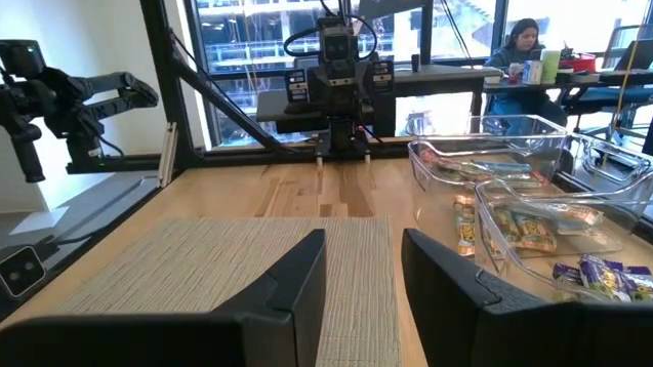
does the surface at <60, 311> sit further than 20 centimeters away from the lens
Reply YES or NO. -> YES
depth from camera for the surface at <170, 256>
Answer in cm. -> 44.0
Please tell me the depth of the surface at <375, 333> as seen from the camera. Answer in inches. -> 11.8
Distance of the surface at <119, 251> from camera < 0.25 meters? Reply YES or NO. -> NO
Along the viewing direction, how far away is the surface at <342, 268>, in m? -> 0.393
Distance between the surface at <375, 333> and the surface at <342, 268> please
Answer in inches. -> 4.1
